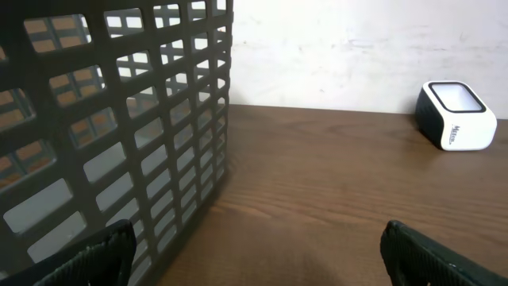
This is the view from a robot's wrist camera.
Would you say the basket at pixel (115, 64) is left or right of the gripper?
left
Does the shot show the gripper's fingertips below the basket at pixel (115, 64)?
yes
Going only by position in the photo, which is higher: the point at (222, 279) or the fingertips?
the fingertips
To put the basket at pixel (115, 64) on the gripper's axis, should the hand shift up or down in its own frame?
up
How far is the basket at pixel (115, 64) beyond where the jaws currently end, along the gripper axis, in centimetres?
7.0
